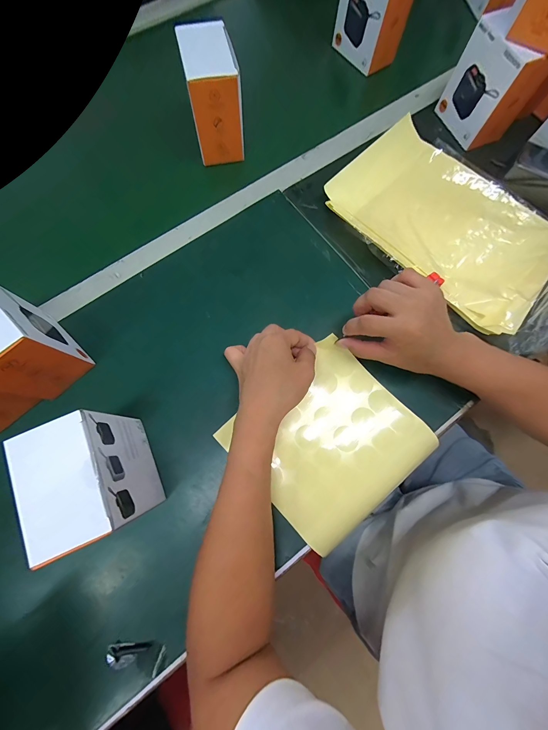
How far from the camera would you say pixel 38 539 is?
8.30 inches

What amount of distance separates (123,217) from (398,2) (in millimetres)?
712

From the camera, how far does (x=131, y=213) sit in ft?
2.589

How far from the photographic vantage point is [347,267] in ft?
1.308

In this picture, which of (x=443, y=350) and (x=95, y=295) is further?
(x=95, y=295)

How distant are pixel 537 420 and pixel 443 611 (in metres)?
0.207

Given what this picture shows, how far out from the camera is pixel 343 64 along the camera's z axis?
20.14 inches

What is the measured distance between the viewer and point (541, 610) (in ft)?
0.645

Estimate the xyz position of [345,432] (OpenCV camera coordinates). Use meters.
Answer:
(0.085, 0.081, 0.341)

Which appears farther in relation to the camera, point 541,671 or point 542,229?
point 542,229

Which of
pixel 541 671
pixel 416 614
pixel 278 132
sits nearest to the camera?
pixel 541 671

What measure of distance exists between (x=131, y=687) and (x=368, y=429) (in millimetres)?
347

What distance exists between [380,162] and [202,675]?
1.956ft

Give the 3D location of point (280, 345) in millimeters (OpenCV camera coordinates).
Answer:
(6, -20, 293)

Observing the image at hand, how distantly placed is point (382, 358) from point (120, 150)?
822 mm

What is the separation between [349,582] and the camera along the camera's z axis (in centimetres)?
43.6

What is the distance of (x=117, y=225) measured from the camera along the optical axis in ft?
2.598

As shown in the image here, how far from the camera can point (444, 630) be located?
0.213 meters

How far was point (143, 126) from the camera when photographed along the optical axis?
2.263ft

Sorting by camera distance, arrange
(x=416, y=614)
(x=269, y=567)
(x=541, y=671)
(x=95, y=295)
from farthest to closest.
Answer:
(x=95, y=295) → (x=269, y=567) → (x=416, y=614) → (x=541, y=671)

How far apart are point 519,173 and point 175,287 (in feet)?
1.628

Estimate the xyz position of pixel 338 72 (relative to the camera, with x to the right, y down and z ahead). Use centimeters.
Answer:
(11.7, -53.4, 52.3)

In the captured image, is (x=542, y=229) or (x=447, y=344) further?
(x=542, y=229)
